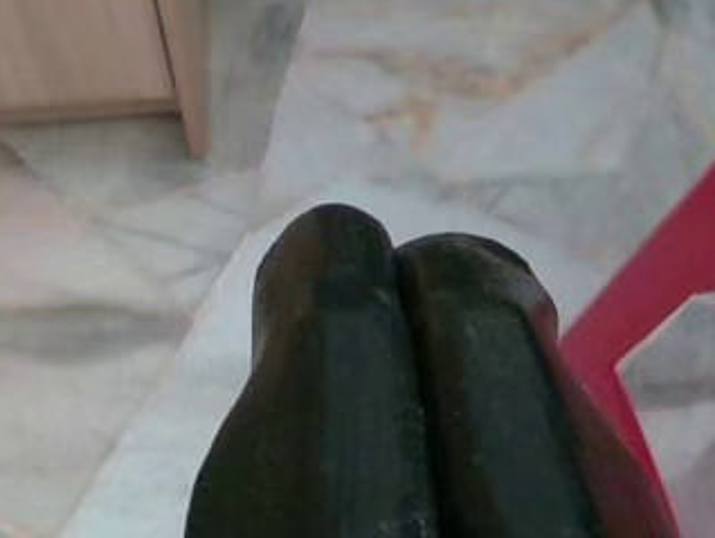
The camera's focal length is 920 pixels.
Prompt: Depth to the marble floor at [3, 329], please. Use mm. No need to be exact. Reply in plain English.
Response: Roughly 787 millimetres from the viewpoint.

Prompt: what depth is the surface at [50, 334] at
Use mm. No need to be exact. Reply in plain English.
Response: Its depth is about 786 millimetres.

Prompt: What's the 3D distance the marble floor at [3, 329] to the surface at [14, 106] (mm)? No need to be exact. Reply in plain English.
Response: About 195 millimetres, straight-line.

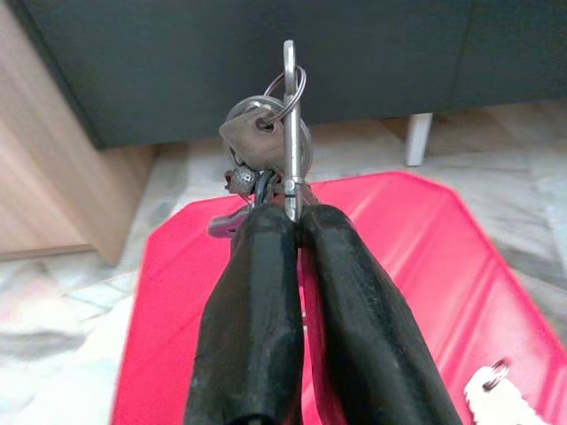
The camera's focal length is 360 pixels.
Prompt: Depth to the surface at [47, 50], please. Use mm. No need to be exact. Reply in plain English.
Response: Roughly 631 millimetres from the viewpoint.

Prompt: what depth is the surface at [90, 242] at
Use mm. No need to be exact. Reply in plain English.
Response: Its depth is about 768 millimetres.

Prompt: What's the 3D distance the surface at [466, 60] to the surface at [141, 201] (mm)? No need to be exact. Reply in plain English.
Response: About 837 millimetres, straight-line.

